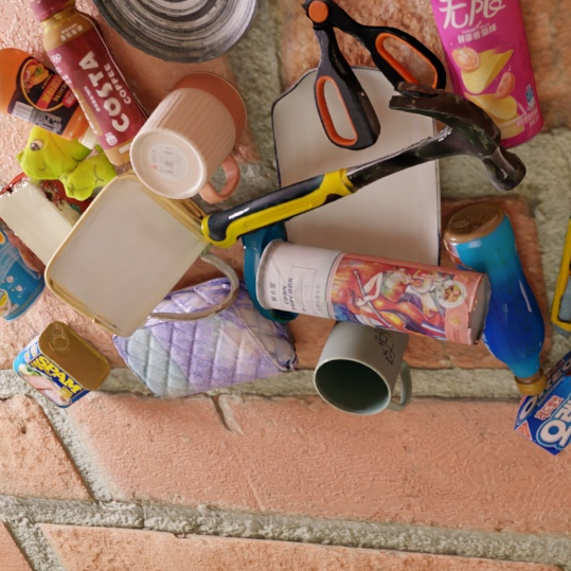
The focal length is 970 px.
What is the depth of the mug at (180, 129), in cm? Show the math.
Edge pixels: (208, 72), (209, 203)
Actual size ≈ 12.6 cm
Size in pixels = sqrt((209 - 208)^2 + (203 - 72)^2) = 131 px
Depth = focal length * actual size / size in pixels = 970 * 12.6 / 131 = 93.3 cm
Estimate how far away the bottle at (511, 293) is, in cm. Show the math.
Edge pixels: (466, 204), (539, 392)
Actual size ≈ 20.1 cm
Size in pixels = sqrt((539 - 466)^2 + (392 - 204)^2) = 202 px
Depth = focal length * actual size / size in pixels = 970 * 20.1 / 202 = 96.5 cm
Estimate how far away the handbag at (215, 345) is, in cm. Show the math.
Edge pixels: (132, 371), (284, 325)
Actual size ≈ 18.4 cm
Size in pixels = sqrt((284 - 132)^2 + (371 - 325)^2) = 159 px
Depth = focal length * actual size / size in pixels = 970 * 18.4 / 159 = 112.3 cm
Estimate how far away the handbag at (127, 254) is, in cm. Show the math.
Edge pixels: (188, 198), (94, 322)
Actual size ≈ 16.4 cm
Size in pixels = sqrt((188 - 94)^2 + (322 - 198)^2) = 156 px
Depth = focal length * actual size / size in pixels = 970 * 16.4 / 156 = 102.0 cm
